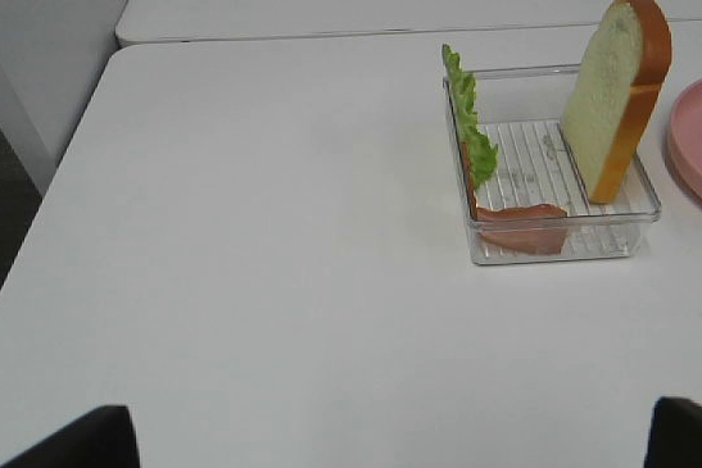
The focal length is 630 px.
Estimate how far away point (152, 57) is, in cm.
66.7
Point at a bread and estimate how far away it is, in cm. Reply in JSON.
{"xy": [626, 60], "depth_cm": 44.6}
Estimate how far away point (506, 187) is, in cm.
52.8
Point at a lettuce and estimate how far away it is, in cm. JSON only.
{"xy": [484, 157], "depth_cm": 53.0}
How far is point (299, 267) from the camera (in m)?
0.47
